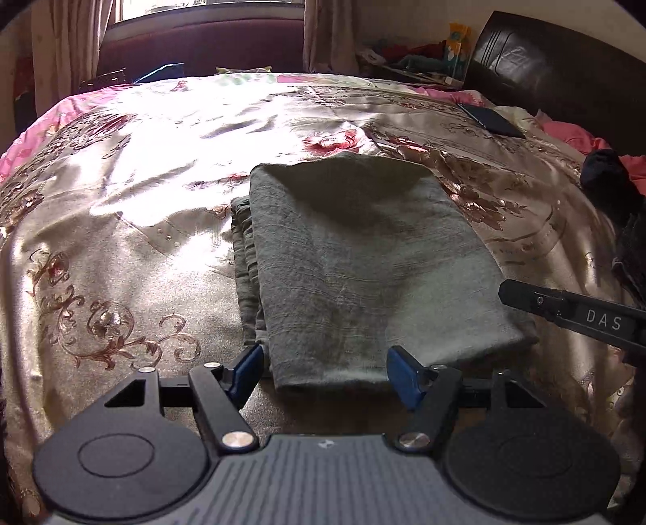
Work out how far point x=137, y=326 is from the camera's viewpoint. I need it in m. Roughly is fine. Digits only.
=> 0.17
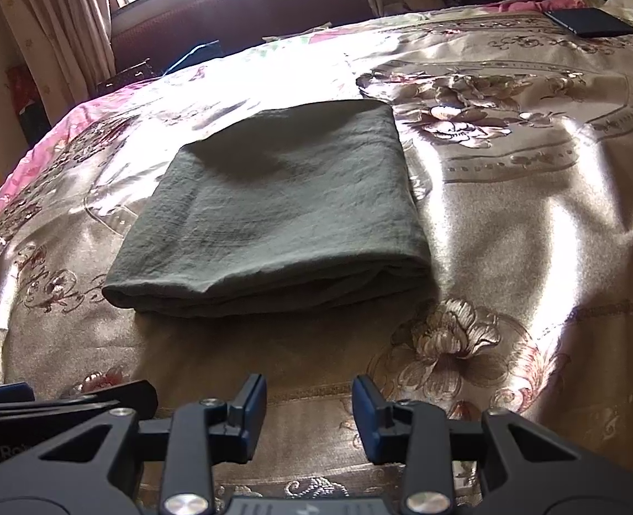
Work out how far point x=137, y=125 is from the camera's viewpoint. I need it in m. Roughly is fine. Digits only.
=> 0.70
